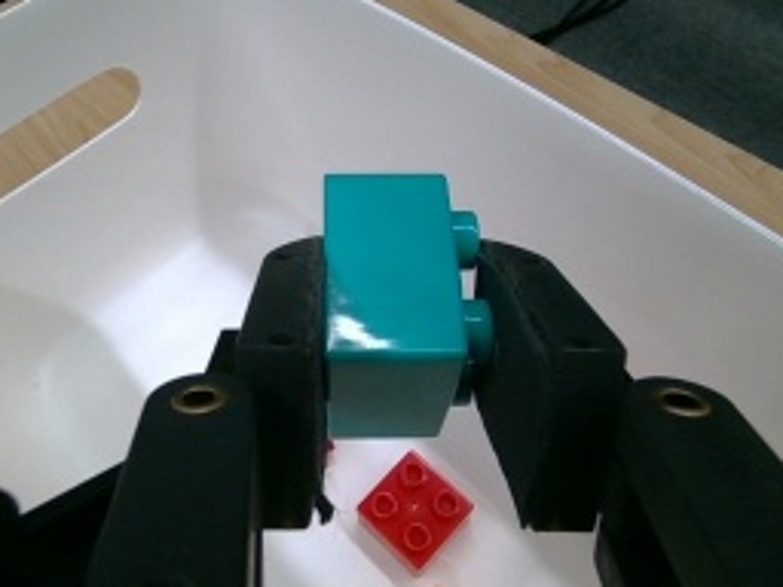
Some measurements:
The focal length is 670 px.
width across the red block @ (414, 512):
3.0 cm
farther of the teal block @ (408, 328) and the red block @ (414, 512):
The red block
